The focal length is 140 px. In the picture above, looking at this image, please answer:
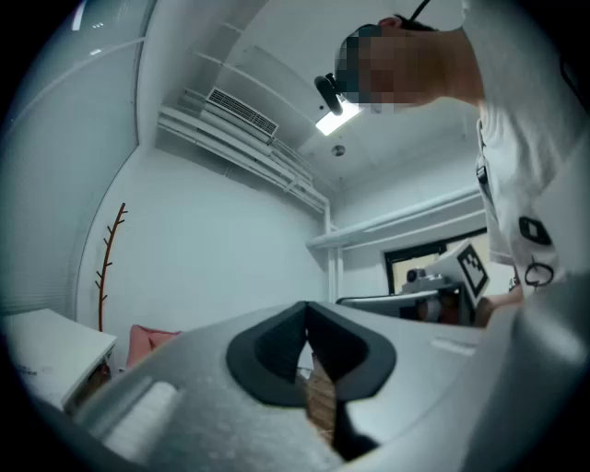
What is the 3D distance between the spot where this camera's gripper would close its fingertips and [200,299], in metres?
1.75

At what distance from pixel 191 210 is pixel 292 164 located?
1.59m

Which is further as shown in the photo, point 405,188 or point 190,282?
point 405,188

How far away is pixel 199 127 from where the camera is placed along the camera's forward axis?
3.780 ft

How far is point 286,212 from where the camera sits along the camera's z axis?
250.5 centimetres

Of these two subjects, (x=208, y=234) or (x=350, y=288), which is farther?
(x=350, y=288)

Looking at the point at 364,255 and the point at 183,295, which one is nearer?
the point at 183,295

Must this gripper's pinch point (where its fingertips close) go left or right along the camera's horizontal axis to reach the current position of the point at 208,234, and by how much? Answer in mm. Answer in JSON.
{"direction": "left", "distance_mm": 1111}

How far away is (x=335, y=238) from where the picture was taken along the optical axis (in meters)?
2.20

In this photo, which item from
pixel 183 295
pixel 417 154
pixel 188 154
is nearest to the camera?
pixel 183 295

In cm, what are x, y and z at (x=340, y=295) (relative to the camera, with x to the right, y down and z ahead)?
(72.8, 102.9, 227.0)

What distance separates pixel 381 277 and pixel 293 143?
8.687ft

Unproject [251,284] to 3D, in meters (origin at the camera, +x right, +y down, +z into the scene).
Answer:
(-0.644, 0.645, 1.765)

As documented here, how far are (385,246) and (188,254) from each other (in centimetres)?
282.4

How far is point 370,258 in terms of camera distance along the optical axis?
7.400 feet

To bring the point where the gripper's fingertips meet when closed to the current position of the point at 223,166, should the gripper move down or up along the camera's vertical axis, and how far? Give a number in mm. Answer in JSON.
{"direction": "up", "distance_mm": 1116}

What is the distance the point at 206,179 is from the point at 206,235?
0.79m

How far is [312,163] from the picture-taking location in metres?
2.48

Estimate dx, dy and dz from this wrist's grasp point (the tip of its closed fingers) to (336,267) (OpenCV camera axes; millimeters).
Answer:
(684, 529, 2404)

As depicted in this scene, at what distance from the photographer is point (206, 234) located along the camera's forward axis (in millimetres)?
1513

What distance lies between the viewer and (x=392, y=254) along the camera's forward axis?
2219 mm

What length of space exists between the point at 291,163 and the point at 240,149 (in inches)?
31.53

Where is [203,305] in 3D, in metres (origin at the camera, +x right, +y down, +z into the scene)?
(-1.081, 0.780, 1.295)

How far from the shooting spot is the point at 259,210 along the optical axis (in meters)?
2.12

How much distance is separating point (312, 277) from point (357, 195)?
1824 mm

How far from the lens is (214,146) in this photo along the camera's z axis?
1410mm

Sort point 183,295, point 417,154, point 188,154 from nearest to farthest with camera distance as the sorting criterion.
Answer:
1. point 183,295
2. point 188,154
3. point 417,154
